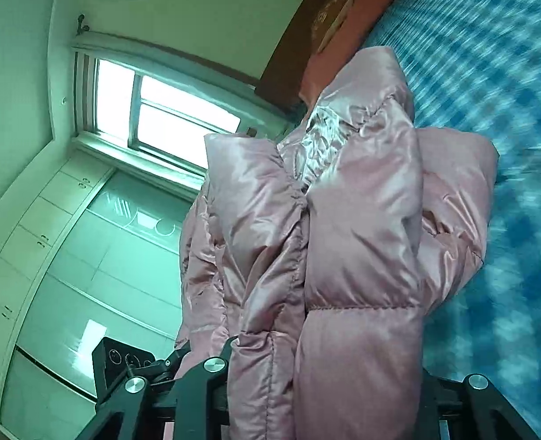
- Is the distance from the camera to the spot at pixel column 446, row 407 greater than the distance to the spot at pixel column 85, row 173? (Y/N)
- N
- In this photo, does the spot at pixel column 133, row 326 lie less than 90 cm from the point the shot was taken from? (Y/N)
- N
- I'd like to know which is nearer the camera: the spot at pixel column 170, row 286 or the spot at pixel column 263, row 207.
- the spot at pixel column 263, row 207
